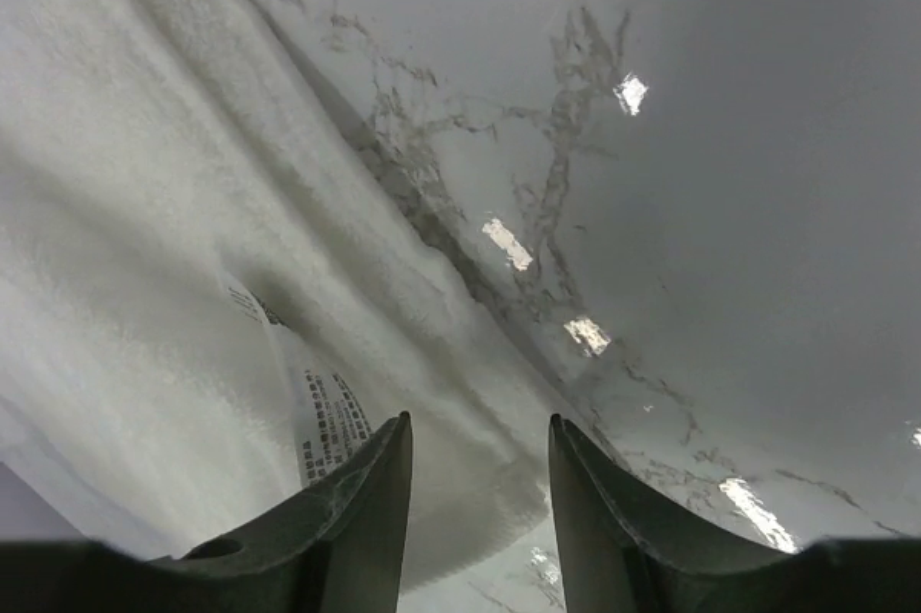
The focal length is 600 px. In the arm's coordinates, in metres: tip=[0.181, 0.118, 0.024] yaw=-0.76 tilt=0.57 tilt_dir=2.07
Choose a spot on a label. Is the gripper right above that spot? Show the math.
Label: at (331, 428)
Spot straight below the gripper: (503, 401)
Offset right in the image ≈ -0.039 m
Offset up in the image ≈ -0.010 m
Image right, in the arm's axes = (cos(yaw), sin(yaw)) = (cos(-0.76), sin(-0.76)) = (0.725, -0.689)
Image up, in the arm's axes = (-sin(yaw), cos(yaw)) = (0.689, 0.725)
Move = offset right × image right + offset up × image up = -0.039 × (0.725, -0.689) + (-0.010) × (0.689, 0.725) = (-0.035, 0.020) m
Goal = tip + move = (0.181, 0.118) + (-0.035, 0.020) = (0.146, 0.138) m
Distance to move = √((-0.035)² + 0.020²) = 0.040 m
Lined up (within 0.02 m)? 0.040 ≥ 0.02, so no
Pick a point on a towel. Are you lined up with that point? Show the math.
Towel: at (172, 154)
Spot straight below the gripper: (503, 401)
Offset right in the image ≈ -0.100 m
Offset up in the image ≈ 0.049 m
Image right, in the arm's axes = (cos(yaw), sin(yaw)) = (cos(-0.76), sin(-0.76)) = (0.725, -0.689)
Image up, in the arm's axes = (-sin(yaw), cos(yaw)) = (0.689, 0.725)
Move = offset right × image right + offset up × image up = -0.100 × (0.725, -0.689) + 0.049 × (0.689, 0.725) = (-0.039, 0.104) m
Goal = tip + move = (0.181, 0.118) + (-0.039, 0.104) = (0.142, 0.222) m
Distance to move = √((-0.039)² + 0.104²) = 0.111 m
Lined up (within 0.02 m)? 0.111 ≥ 0.02, so no
